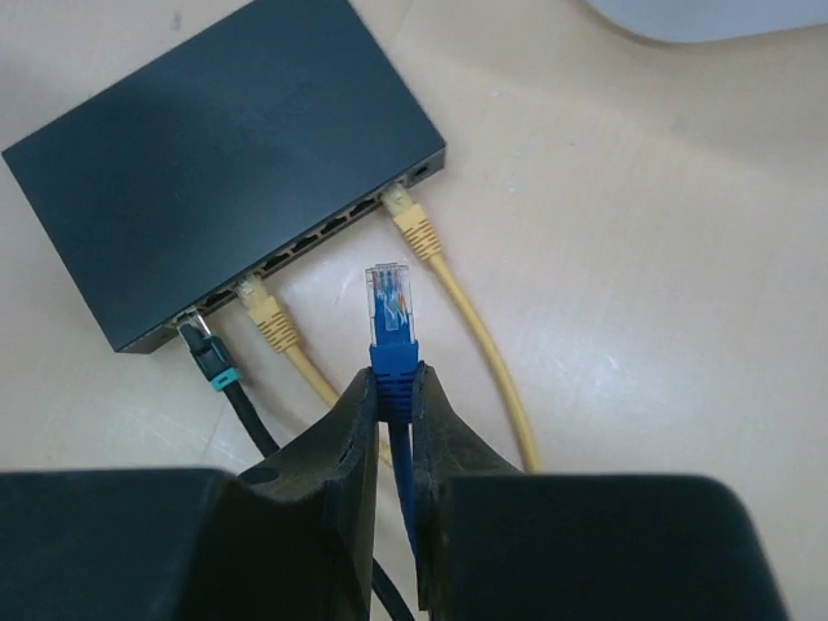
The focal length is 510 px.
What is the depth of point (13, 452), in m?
0.219
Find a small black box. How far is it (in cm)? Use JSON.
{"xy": [211, 167], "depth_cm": 20.6}
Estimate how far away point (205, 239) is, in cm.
20.3
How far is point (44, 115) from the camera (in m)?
0.234
